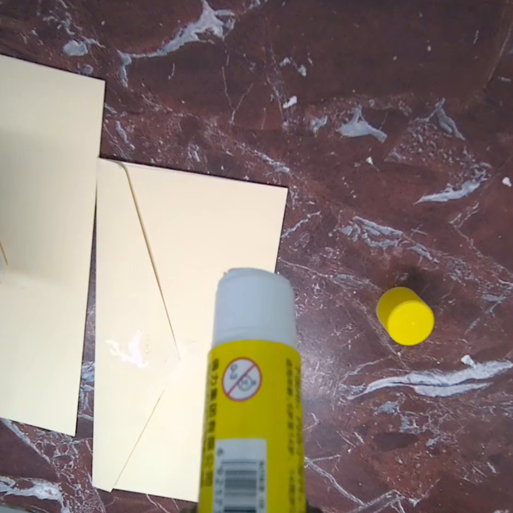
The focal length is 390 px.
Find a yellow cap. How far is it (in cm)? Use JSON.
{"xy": [403, 313], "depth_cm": 21.3}
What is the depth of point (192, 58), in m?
0.204
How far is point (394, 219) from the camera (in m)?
0.222
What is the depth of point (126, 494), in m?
0.296
